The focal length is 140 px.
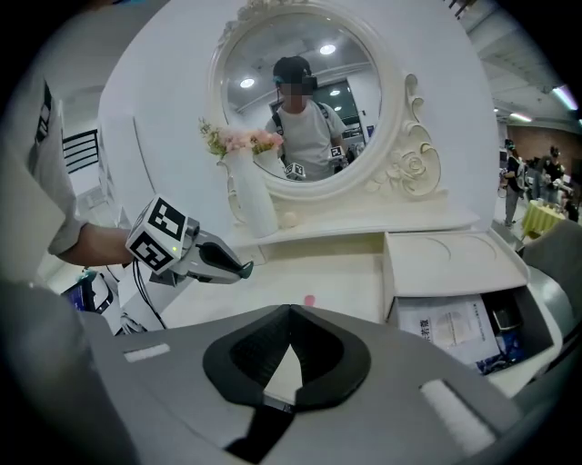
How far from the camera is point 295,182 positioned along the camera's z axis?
40.0 centimetres

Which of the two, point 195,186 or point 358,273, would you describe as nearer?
point 358,273

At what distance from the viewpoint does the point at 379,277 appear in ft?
0.811

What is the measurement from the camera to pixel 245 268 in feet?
0.848

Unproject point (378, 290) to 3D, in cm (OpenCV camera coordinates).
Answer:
(16.3, 10.4, 22.3)

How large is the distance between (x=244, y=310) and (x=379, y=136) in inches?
20.22

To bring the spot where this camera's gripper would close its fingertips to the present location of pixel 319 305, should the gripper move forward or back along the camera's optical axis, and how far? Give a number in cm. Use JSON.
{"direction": "forward", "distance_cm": 13.3}

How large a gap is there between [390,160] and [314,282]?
35.4cm

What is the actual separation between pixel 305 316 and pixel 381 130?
1.297 feet

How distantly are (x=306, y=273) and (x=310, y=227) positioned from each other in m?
0.119

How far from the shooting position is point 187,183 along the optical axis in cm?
56.5

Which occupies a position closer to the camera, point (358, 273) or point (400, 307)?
point (400, 307)

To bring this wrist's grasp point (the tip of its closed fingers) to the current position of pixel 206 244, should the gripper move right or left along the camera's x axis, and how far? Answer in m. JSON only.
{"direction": "left", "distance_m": 0.149}

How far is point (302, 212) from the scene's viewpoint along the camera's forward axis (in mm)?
414

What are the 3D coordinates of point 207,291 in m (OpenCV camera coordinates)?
(-0.268, 0.180, 0.383)

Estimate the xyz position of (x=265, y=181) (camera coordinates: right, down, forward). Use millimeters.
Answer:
(-76, -160, 389)

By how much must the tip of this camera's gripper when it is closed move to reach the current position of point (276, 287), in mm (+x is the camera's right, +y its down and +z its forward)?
(-28, 74, 213)

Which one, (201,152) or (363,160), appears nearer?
(363,160)

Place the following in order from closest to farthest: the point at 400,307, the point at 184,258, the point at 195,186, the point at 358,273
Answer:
the point at 400,307, the point at 184,258, the point at 358,273, the point at 195,186

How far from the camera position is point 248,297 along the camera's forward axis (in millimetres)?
315

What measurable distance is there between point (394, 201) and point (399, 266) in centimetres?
23.7

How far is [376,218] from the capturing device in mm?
294

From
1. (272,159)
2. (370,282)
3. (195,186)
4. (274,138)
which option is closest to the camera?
(370,282)

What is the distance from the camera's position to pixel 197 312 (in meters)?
0.307

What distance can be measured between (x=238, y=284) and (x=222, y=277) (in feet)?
0.556

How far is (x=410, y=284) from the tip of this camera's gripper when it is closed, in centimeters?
16.1

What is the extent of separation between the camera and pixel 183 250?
0.175m
